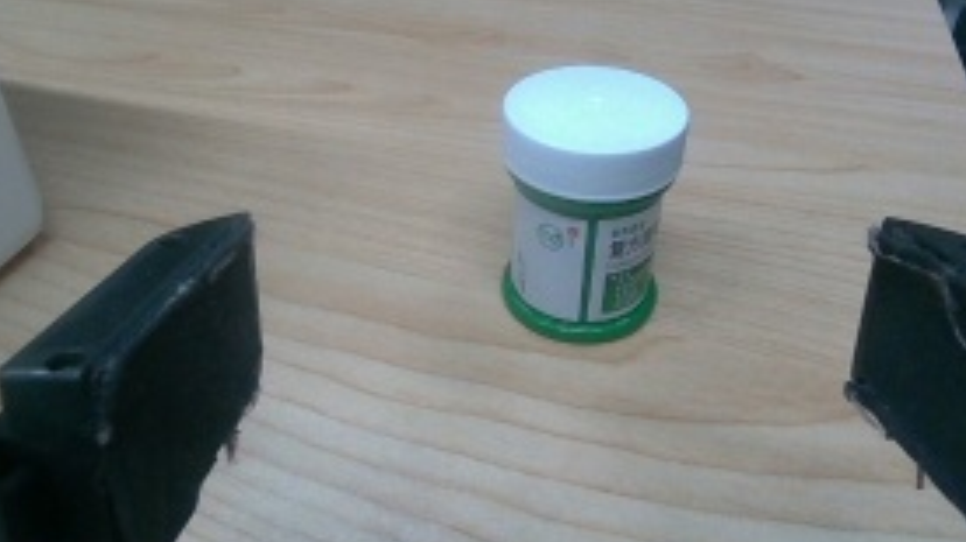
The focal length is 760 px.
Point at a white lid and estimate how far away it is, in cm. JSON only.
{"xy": [593, 117], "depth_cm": 16.2}
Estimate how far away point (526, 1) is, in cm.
36.4
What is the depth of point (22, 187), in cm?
20.2
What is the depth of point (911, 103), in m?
0.280
